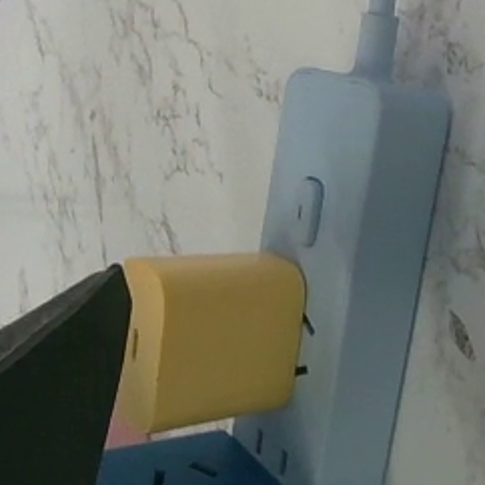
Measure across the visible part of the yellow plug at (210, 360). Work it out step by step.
Actual size ≈ 4.2 cm
Endpoints: (210, 257), (210, 419)
Apparent size = 419 - 257 = 162 px
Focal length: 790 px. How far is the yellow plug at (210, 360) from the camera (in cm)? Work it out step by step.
Depth = focal length * actual size / apparent size = 790 * 4.2 / 162 = 20.5 cm
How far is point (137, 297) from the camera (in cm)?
19.5
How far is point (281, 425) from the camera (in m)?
0.219
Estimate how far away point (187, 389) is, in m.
0.195
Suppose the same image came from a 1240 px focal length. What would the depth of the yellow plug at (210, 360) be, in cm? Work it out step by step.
Depth = focal length * actual size / apparent size = 1240 * 4.2 / 162 = 32.1 cm
